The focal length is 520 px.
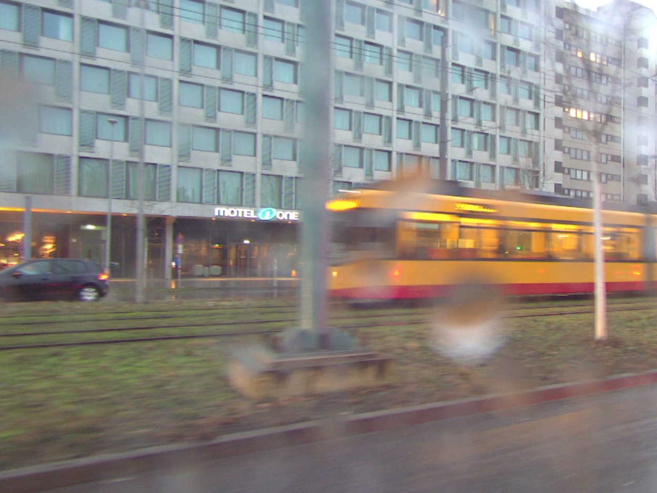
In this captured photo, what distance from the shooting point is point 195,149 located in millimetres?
36679

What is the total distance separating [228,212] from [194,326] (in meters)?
28.6

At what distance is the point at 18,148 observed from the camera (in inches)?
1289

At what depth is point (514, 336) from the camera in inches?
341

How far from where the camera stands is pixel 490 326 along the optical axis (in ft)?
31.5

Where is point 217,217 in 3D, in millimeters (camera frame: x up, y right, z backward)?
(2063, -8071, -39377)

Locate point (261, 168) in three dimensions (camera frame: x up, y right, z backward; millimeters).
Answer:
(5451, -4811, -38501)

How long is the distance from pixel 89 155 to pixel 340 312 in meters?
28.2

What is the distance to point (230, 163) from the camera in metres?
37.7

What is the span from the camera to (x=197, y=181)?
3689 cm

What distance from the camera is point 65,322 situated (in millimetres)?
9927

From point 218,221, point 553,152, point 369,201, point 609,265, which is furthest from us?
point 553,152

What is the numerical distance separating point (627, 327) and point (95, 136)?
33.0 m

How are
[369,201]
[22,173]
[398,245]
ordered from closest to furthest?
[369,201] → [398,245] → [22,173]

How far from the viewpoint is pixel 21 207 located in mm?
31448

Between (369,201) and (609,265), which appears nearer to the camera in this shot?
(369,201)

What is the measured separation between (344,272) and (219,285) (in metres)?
18.6

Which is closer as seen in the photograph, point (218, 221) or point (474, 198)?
point (474, 198)

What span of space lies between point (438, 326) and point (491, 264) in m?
5.97

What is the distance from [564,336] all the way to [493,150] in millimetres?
42513

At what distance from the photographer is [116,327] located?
9.57m

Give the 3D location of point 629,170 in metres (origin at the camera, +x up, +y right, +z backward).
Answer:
(10.77, 44.61, -72.16)

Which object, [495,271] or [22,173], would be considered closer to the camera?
[495,271]
